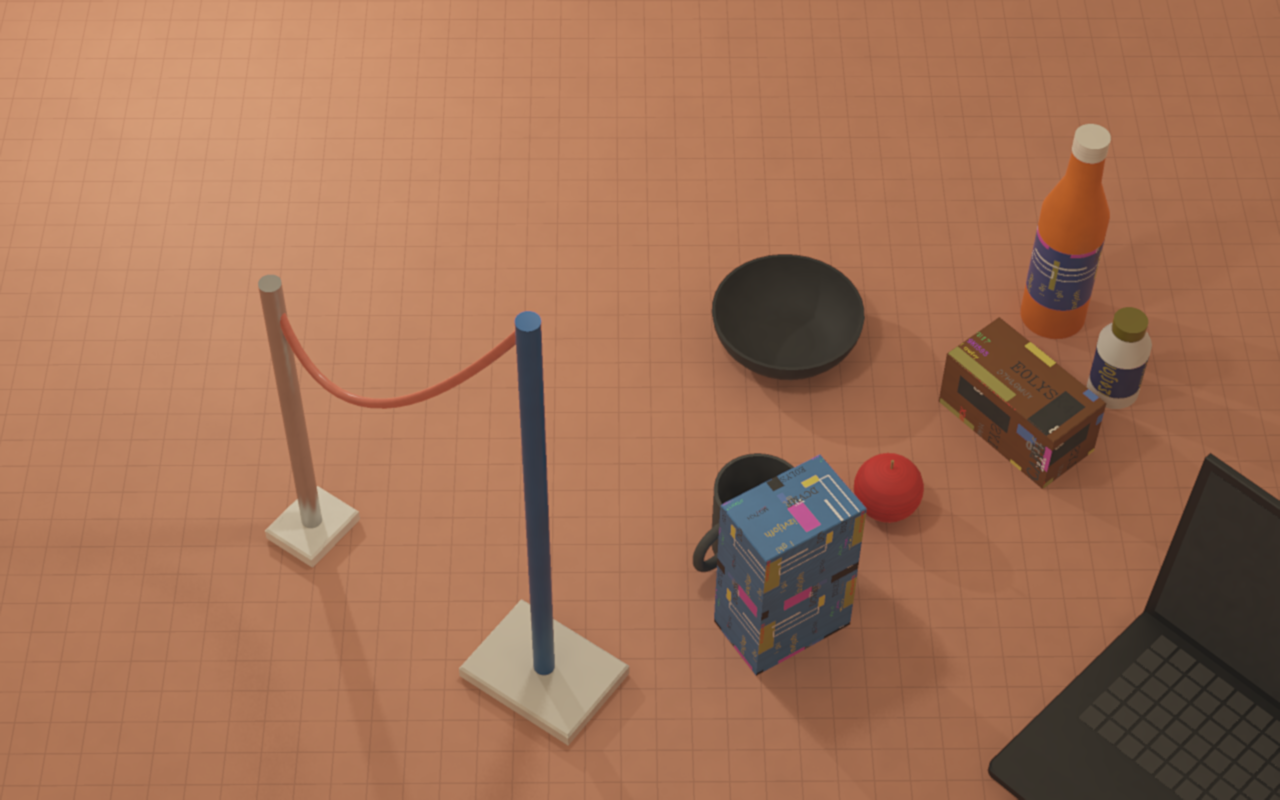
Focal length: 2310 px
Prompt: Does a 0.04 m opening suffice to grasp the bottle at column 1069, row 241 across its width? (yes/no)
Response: no

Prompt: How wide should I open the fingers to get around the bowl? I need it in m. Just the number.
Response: 0.14

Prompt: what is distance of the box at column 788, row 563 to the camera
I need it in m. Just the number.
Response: 1.78

